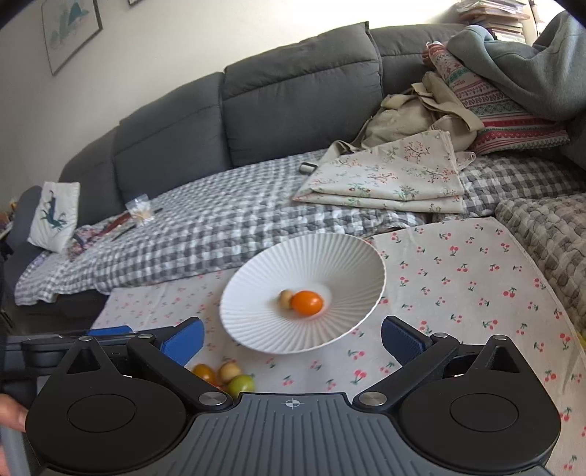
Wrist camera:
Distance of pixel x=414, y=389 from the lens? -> about 6.0 cm
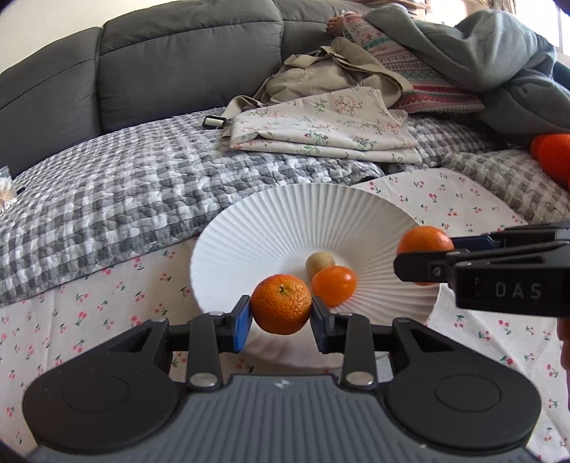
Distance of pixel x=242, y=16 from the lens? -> about 59.3 cm
